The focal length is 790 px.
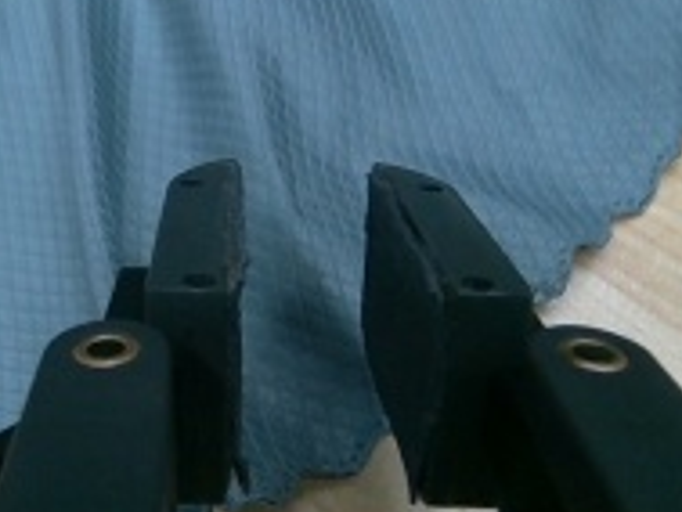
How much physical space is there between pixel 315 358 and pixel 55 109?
0.067 m

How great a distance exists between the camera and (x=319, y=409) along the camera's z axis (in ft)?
0.375

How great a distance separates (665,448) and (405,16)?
0.356 ft

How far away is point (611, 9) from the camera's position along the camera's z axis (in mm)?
155

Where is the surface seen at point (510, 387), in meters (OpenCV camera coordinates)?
(0.015, 0.012, 0.075)

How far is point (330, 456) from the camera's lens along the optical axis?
0.112 m

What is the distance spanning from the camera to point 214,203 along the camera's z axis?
8.9 centimetres

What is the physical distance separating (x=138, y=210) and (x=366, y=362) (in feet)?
0.146

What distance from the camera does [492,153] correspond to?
138 millimetres

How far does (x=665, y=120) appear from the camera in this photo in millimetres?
143

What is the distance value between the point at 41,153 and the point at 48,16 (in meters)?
0.033

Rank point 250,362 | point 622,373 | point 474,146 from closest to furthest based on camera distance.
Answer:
point 622,373
point 250,362
point 474,146

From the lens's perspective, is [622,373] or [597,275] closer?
[622,373]

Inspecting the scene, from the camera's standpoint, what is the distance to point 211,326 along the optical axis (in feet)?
0.239

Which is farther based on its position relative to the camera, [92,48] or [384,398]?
[92,48]

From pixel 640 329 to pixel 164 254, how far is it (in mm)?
79

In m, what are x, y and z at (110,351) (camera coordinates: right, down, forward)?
(-0.021, 0.009, 0.070)

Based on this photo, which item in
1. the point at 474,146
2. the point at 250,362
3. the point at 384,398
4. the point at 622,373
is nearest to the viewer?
the point at 622,373

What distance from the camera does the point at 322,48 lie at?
14.5 cm

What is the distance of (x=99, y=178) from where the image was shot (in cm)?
13.0

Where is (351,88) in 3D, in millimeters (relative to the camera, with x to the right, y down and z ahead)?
(2, -30, 142)

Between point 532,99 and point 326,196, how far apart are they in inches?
1.69

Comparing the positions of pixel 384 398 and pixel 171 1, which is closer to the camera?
pixel 384 398
